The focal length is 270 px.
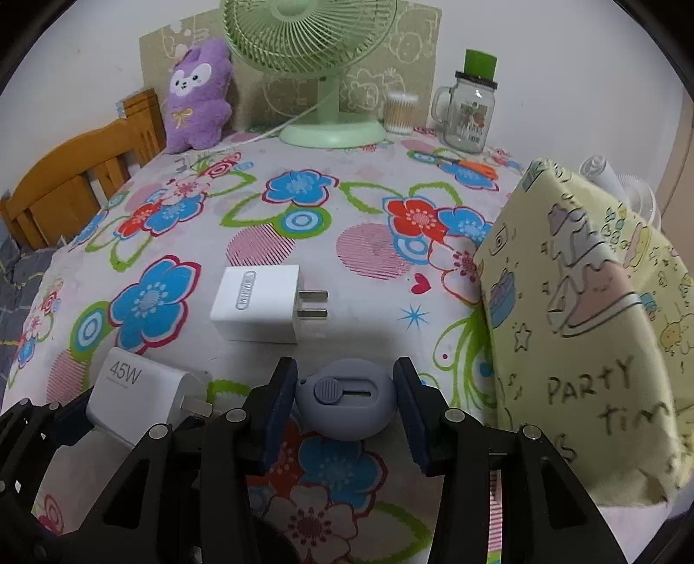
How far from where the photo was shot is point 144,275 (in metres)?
0.17

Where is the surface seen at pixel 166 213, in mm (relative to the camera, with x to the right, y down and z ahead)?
(-193, -90, 231)

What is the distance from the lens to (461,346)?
145 millimetres

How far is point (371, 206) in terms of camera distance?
233 mm

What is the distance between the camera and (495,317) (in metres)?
0.14

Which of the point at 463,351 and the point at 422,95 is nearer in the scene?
the point at 463,351

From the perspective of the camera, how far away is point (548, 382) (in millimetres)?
74

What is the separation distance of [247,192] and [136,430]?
9.39 inches

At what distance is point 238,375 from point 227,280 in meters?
0.05

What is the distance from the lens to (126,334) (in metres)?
0.14

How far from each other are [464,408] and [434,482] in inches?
1.67

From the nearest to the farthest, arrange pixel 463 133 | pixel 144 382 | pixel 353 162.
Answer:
pixel 144 382, pixel 353 162, pixel 463 133

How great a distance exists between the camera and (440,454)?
63mm

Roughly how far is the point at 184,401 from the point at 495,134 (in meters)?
0.68

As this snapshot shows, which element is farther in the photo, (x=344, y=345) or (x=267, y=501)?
(x=344, y=345)

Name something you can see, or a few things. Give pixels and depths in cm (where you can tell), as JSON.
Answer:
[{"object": "yellow cartoon-print bag", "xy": [584, 325]}, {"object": "grey oval cutter", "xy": [347, 403], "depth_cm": 10.6}, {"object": "smaller white charger", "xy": [255, 303], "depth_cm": 13.1}]

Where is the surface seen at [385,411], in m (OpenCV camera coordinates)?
(0.017, 0.048, 0.104)

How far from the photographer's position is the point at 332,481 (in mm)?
99
